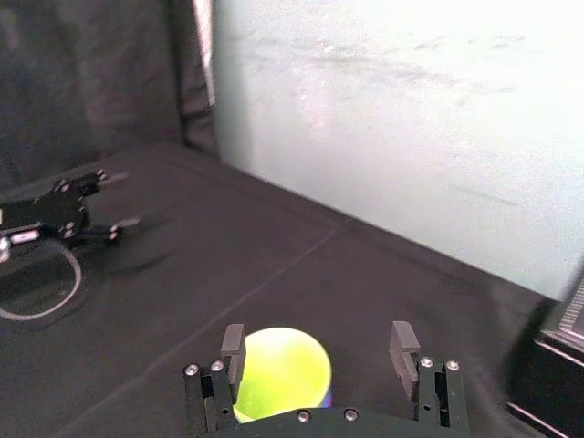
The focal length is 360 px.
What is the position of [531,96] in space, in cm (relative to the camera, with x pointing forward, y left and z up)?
(52.7, -34.9, 19.0)

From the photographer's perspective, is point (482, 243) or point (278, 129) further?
point (278, 129)

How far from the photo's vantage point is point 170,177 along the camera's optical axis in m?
0.695

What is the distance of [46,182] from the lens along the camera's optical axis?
28.06 inches

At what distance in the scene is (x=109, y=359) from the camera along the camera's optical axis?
0.350m

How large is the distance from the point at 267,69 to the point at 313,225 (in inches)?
22.75

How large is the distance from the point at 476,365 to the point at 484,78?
1.497 ft

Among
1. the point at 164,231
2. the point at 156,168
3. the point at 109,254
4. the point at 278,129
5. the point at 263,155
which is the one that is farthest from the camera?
the point at 263,155

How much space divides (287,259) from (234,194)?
0.680ft

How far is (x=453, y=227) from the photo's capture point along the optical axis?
0.716 m

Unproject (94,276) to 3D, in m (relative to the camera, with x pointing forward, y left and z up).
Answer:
(0.460, 0.259, -0.066)

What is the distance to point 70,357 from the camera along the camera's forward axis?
1.169 feet

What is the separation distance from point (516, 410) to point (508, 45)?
0.498 meters

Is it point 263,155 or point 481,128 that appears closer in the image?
point 481,128

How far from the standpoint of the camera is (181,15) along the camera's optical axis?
787 millimetres

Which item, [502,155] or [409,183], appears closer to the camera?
[502,155]

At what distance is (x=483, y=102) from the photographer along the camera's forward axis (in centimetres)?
58.0

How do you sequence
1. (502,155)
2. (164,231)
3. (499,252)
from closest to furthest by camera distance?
(164,231) → (502,155) → (499,252)

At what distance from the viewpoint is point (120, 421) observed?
0.298 metres

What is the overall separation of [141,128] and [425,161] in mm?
634

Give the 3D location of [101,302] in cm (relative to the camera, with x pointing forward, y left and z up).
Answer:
(41.9, 22.7, -9.1)

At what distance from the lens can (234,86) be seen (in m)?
1.061

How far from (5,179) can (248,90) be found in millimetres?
616
